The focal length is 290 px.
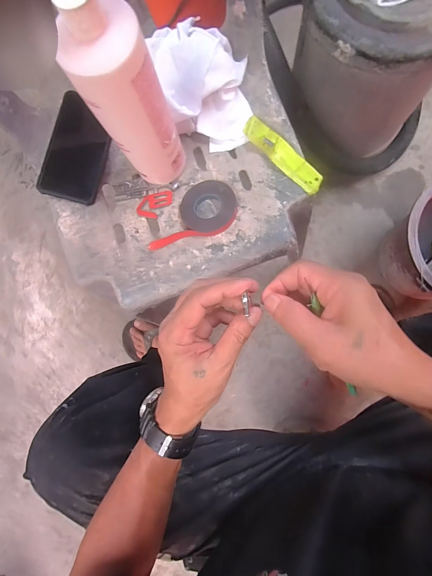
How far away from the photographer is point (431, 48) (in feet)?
1.419

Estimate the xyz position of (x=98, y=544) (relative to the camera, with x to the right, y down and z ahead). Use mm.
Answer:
(-114, 247, 282)

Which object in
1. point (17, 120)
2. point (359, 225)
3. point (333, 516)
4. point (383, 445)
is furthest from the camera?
point (359, 225)

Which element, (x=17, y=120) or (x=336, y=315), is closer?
(x=336, y=315)

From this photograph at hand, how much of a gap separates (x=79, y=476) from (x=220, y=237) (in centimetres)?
33.5

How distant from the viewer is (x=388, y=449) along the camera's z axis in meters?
0.350

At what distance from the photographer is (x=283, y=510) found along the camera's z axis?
0.308 m

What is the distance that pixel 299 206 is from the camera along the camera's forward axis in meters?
0.428

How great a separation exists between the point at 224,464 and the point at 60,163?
1.614 feet

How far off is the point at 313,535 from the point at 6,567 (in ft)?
3.099

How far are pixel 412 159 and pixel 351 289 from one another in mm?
785

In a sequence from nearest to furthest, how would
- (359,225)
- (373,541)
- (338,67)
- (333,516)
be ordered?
(373,541)
(333,516)
(338,67)
(359,225)

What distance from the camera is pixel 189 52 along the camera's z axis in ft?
1.296

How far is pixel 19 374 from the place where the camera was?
837 millimetres

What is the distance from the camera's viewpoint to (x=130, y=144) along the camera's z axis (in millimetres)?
363

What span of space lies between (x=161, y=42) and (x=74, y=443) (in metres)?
0.522

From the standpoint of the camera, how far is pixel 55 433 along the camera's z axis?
0.334m

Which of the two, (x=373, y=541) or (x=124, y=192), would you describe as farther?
(x=124, y=192)

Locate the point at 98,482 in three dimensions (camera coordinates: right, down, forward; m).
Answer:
(-0.131, 0.216, 0.326)

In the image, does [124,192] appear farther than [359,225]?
No

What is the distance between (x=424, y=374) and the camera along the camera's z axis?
0.206 metres

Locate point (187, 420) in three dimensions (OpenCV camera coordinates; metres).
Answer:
(-0.026, 0.123, 0.272)

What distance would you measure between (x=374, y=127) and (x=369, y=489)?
2.172 feet
